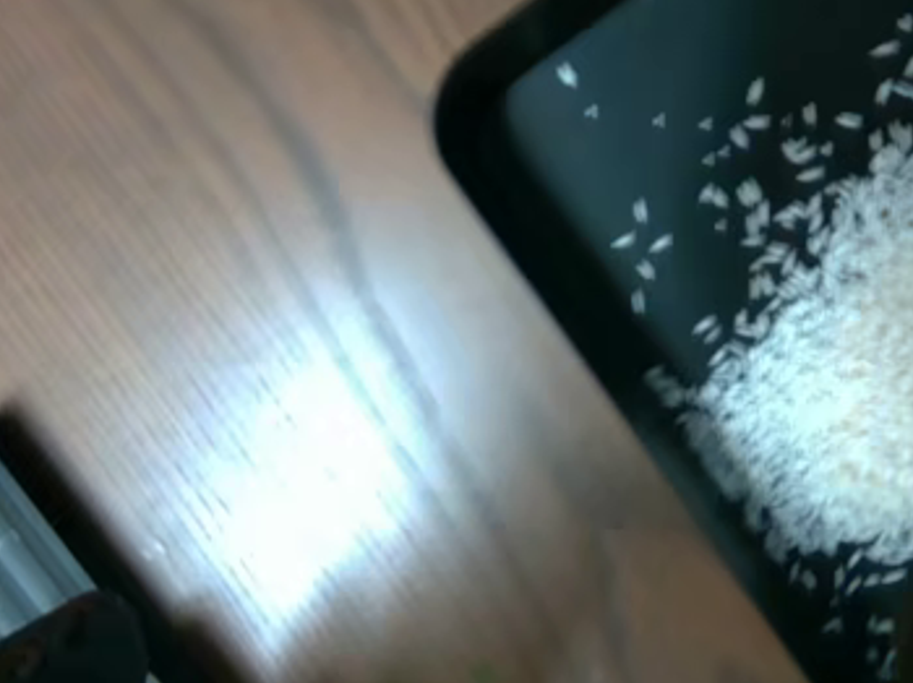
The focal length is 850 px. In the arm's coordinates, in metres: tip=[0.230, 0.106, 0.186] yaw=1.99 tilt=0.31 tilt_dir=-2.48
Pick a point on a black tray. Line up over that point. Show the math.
Black tray: at (770, 9)
Spot straight below the gripper: (552, 339)
Offset right in the picture ≈ 0.068 m
Offset up in the picture ≈ 0.108 m
Picture right, in the arm's axes = (cos(yaw), sin(yaw)) = (cos(1.99), sin(1.99)) = (-0.407, 0.913)
Picture up, in the arm's axes = (-sin(yaw), cos(yaw)) = (-0.913, -0.407)
Move = offset right × picture right + offset up × picture up = 0.068 × (-0.407, 0.913) + 0.108 × (-0.913, -0.407) = (-0.126, 0.018) m
Target = tip + move = (0.230, 0.106) + (-0.126, 0.018) = (0.104, 0.124) m
Length of the move = √((-0.126)² + 0.018²) = 0.127 m
Already lined up (within 0.02 m)? 0.127 ≥ 0.02, so no
